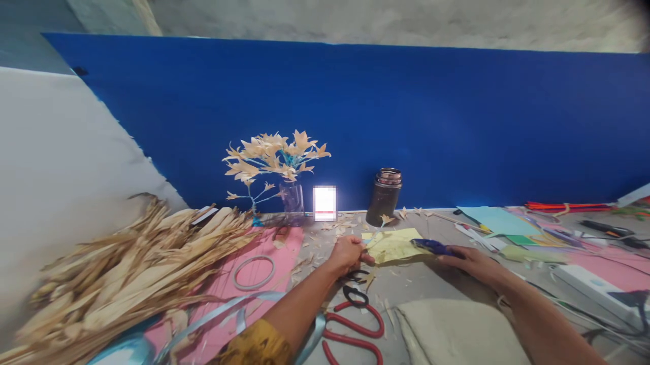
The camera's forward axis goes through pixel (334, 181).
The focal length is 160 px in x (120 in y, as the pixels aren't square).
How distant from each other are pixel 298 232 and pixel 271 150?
1.113 ft

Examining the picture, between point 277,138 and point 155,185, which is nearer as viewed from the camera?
point 277,138

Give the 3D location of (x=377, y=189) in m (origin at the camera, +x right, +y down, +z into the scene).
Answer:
(0.122, 0.030, 0.456)

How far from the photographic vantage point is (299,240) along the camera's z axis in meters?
0.466

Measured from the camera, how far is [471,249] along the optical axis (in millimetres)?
331

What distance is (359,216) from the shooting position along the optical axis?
57.4 centimetres

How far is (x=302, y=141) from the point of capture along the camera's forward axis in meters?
0.328

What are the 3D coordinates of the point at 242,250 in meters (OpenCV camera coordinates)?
(-0.247, 0.247, 0.430)

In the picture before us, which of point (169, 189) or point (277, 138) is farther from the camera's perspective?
point (169, 189)

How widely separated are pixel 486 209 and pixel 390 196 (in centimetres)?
47.3

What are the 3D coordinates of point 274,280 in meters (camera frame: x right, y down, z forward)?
(-0.131, 0.290, 0.352)

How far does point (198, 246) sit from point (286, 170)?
307 millimetres

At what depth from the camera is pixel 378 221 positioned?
1.678ft

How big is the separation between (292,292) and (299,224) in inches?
10.65

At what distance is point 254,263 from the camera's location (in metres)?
0.392

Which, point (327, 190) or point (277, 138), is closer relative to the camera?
point (277, 138)

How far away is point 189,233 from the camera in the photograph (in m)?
0.421

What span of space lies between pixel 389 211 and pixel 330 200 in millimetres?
196

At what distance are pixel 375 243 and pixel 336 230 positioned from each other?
0.403ft

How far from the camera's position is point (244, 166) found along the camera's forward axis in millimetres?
287

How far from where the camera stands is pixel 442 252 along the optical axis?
13.76 inches
